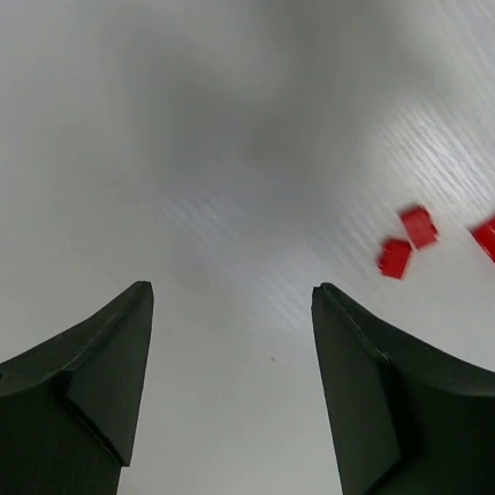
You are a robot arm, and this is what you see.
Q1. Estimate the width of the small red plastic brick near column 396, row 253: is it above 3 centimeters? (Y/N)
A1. N.

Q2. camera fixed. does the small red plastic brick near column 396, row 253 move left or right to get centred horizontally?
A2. Left.

